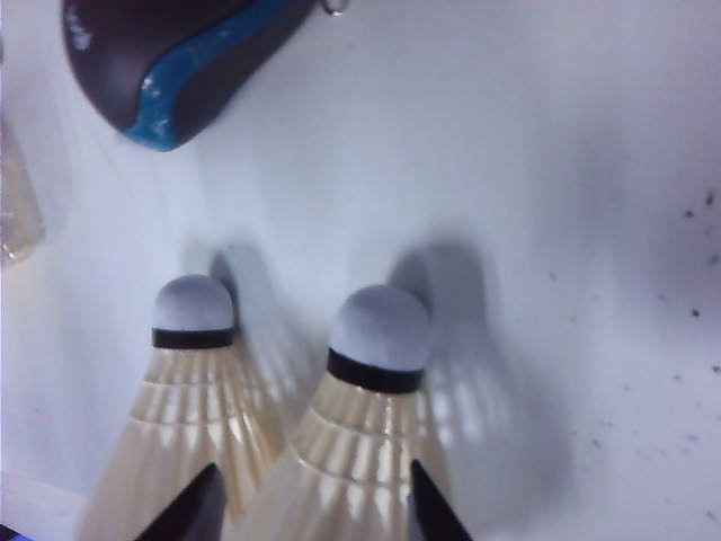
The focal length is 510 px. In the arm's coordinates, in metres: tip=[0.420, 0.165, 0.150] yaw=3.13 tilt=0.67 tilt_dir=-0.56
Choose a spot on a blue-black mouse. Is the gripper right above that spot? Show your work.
Blue-black mouse: pixel (169, 56)
Going straight down, the gripper lands at: (425, 387)
Gap right in the image ≈ -0.070 m
Gap up in the image ≈ 0.080 m
Image right, in the arm's axes = (cos(yaw), sin(yaw)) = (cos(3.13), sin(3.13)) = (-1.000, 0.012)
Image up, in the arm's axes = (-sin(yaw), cos(yaw)) = (-0.012, -1.000)
Move = gap right * image right + gap up * image up = -0.070 * (-1.000, 0.012) + 0.080 * (-0.012, -1.000) = (0.069, -0.081) m
Goal = tip + move = (0.420, 0.165) + (0.069, -0.081) = (0.489, 0.084) m
Distance to move = sqrt(0.069^2 + (-0.081)^2) = 0.106 m
Lined up (within 0.02 m)? 0.106 >= 0.02, so no
